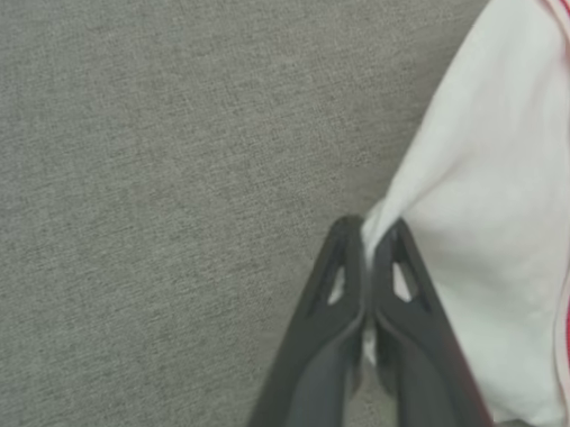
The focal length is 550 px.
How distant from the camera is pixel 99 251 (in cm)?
19.7

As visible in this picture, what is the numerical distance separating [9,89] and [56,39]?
0.027 m

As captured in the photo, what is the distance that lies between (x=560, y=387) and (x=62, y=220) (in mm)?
176

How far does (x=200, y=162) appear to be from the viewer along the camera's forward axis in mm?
208

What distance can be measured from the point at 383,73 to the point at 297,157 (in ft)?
0.172

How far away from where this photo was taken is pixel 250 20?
23.1cm

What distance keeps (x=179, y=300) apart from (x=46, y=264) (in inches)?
1.85

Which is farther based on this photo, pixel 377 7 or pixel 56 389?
pixel 377 7

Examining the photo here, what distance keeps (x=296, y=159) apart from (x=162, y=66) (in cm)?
6.6

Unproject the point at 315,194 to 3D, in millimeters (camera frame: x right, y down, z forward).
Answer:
(12, -7, 203)

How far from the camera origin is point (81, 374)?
0.604ft

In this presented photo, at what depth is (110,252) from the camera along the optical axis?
0.645 feet

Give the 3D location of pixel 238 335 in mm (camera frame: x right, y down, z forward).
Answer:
(-15, 41, 187)

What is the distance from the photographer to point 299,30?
228 mm

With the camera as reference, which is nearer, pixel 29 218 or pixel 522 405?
pixel 522 405

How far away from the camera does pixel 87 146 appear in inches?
8.30

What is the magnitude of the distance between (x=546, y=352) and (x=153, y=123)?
16.0 centimetres

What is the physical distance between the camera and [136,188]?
205mm

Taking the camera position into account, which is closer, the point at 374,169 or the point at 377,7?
the point at 374,169

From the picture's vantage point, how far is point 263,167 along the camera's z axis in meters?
0.206

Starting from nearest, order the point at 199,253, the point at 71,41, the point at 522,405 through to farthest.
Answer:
the point at 522,405 < the point at 199,253 < the point at 71,41

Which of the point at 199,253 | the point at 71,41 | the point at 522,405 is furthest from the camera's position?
the point at 71,41

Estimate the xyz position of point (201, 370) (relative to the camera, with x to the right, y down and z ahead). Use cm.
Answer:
(-2.6, 5.1, 18.4)
